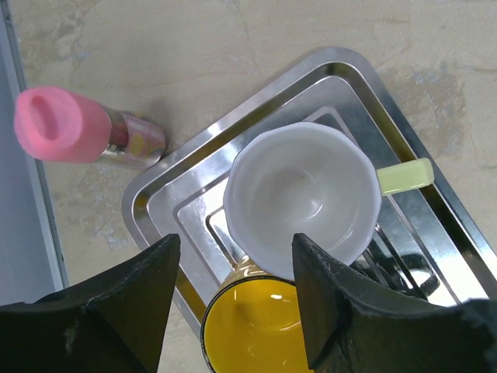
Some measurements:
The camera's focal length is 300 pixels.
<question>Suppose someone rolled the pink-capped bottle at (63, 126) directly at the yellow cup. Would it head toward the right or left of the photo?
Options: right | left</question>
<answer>right</answer>
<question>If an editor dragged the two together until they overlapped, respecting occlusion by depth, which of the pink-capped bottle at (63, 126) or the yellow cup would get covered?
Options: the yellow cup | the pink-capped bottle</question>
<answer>the yellow cup</answer>
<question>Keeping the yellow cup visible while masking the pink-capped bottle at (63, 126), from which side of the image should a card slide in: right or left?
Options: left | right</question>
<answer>left</answer>
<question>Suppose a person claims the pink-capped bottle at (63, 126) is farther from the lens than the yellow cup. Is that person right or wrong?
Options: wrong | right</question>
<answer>wrong</answer>
